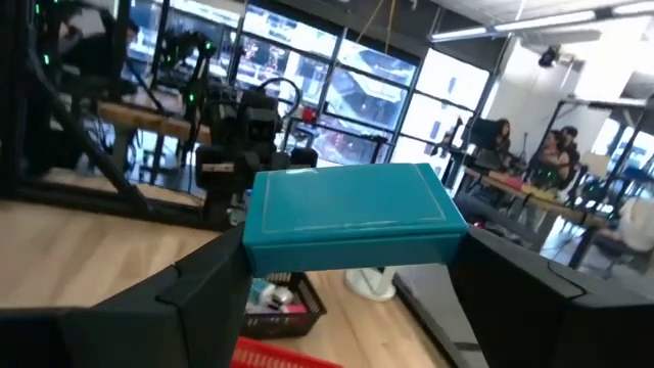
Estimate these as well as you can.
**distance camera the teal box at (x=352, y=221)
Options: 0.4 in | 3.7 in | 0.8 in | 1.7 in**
3.7 in

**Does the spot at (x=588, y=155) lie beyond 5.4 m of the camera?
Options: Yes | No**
No

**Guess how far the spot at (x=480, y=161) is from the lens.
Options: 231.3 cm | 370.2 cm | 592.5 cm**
370.2 cm

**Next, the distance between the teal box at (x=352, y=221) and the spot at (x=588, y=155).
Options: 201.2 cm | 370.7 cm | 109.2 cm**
370.7 cm

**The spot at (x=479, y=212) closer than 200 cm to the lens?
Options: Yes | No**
No

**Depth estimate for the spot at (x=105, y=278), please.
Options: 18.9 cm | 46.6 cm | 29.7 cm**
46.6 cm

